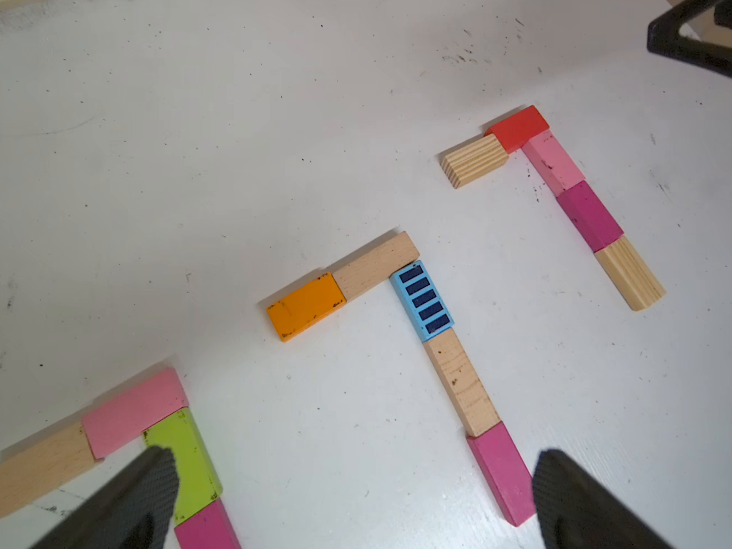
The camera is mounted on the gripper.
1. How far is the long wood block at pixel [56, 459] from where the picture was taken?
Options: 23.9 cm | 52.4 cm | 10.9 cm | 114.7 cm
23.9 cm
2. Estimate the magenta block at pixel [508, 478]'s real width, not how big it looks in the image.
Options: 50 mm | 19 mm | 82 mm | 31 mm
31 mm
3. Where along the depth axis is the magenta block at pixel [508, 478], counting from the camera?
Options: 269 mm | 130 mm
269 mm
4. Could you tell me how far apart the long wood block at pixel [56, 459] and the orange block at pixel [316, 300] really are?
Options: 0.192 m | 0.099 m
0.192 m
